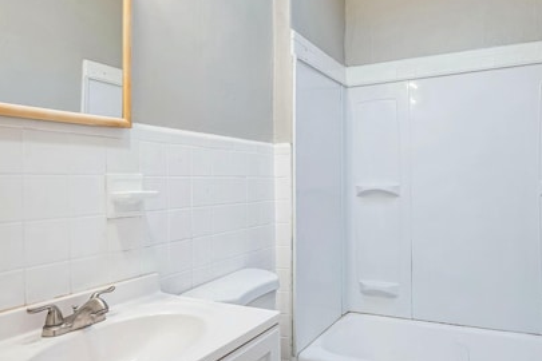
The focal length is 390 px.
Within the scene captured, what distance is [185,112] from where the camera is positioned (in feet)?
4.78

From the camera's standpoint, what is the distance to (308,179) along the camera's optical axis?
80.6 inches

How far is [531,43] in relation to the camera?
198cm

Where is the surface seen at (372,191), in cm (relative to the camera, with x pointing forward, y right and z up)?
(243, 67, -7)

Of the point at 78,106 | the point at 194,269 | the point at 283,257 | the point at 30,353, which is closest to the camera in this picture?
the point at 30,353

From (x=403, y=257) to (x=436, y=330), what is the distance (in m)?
0.46

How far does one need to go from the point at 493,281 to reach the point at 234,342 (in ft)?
5.93

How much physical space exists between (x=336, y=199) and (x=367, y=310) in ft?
2.47

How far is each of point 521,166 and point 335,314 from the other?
1378mm

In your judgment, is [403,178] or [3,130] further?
[403,178]

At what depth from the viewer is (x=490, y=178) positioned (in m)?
2.10

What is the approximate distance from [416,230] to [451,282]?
0.36 metres

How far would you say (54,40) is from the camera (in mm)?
1074

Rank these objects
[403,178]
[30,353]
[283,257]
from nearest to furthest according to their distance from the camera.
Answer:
1. [30,353]
2. [283,257]
3. [403,178]

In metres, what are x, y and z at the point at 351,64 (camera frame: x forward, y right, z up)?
(2.51, 0.54, 0.77)

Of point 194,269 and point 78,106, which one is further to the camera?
point 194,269

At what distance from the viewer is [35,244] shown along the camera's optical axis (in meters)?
1.00

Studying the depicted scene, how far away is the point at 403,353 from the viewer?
2200mm

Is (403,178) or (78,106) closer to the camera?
(78,106)

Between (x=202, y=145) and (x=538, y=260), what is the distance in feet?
6.15

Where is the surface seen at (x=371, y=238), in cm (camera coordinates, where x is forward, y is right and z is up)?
(243, 66, -38)

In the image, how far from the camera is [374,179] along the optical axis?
2434mm

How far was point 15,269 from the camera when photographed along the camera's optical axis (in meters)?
0.97
